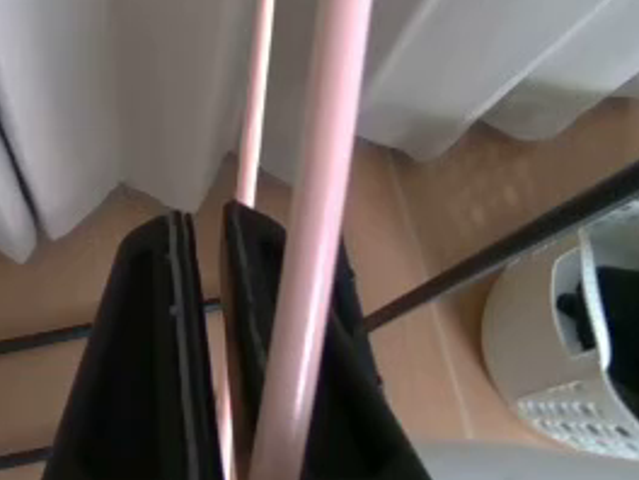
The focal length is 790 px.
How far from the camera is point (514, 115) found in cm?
131.1

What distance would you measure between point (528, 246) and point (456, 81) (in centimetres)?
42.9

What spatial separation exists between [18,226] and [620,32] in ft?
2.584

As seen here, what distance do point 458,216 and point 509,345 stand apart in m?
0.254

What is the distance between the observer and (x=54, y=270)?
114.1cm

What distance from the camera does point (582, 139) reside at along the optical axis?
1.425 m

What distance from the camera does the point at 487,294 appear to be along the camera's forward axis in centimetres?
130.0

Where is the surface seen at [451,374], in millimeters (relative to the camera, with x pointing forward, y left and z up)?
(1246, -188, -203)

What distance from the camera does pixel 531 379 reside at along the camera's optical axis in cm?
111.8

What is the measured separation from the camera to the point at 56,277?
113.9 centimetres

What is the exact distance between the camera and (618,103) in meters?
1.460

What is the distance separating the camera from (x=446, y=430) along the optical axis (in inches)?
47.93

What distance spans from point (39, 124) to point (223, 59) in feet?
0.637

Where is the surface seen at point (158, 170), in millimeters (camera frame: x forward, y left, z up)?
(1045, 217, 93)

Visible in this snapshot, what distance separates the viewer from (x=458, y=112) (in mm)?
1151

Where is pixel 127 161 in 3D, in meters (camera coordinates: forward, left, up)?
(1.059, 0.264, 0.109)

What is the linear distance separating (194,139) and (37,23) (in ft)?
1.031

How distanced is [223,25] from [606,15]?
1.819ft
